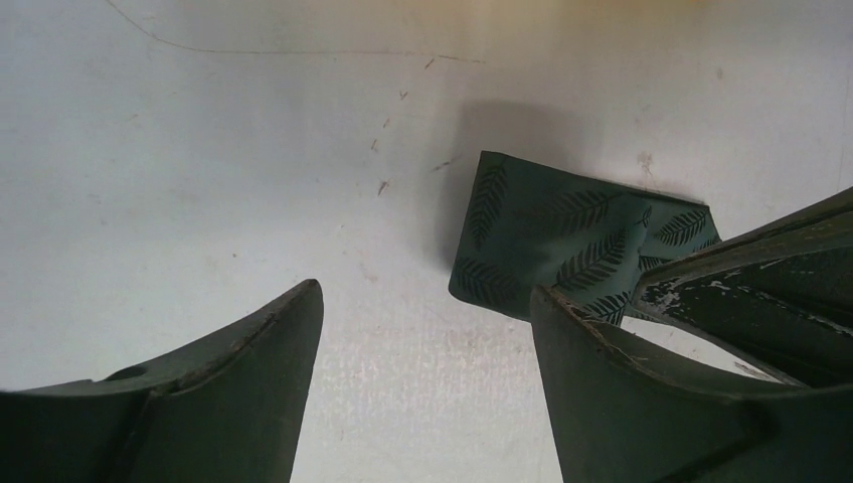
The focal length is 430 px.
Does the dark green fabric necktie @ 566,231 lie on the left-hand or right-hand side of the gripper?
right

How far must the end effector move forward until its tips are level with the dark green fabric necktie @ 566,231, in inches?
approximately 1.4 in

